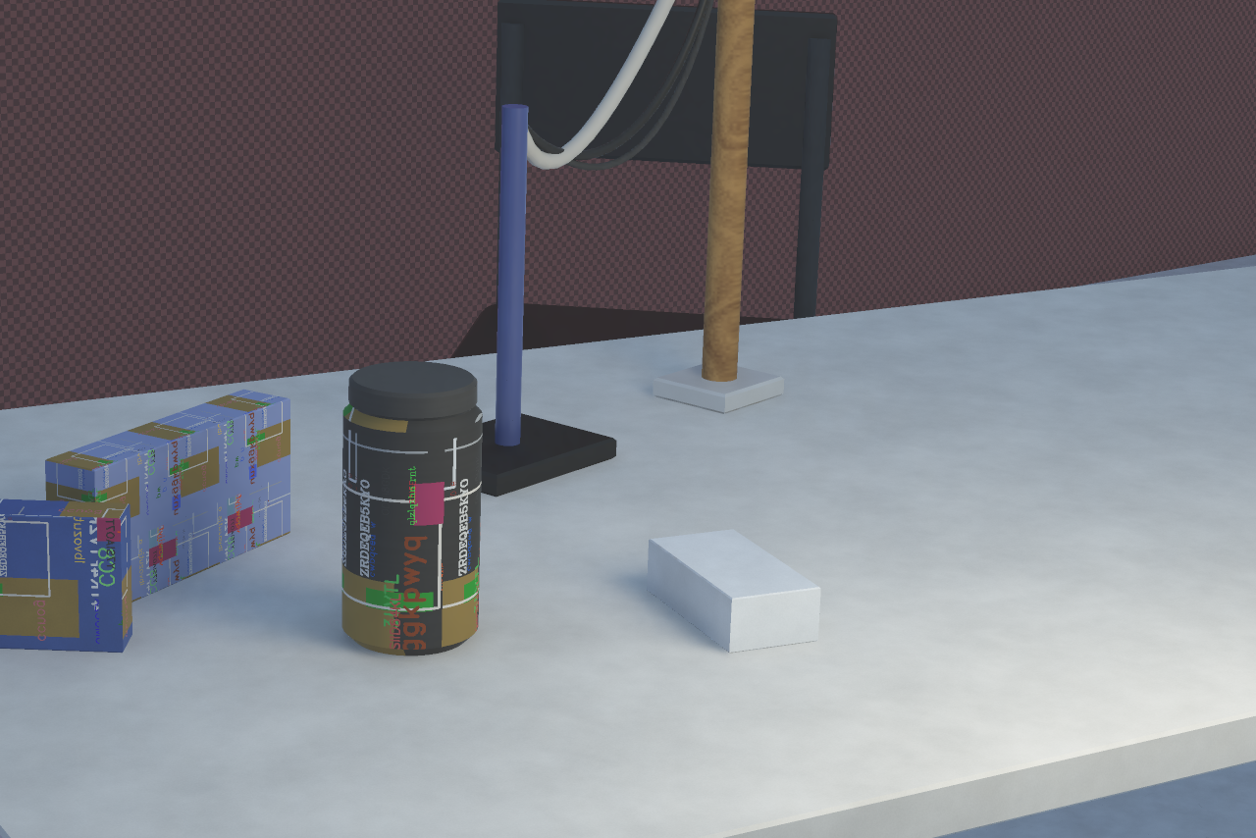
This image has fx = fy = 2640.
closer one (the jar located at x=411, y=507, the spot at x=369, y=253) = The jar located at x=411, y=507
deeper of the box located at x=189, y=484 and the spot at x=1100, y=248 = The spot at x=1100, y=248
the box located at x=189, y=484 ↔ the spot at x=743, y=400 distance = 1.7 ft
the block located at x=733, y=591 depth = 4.8 ft
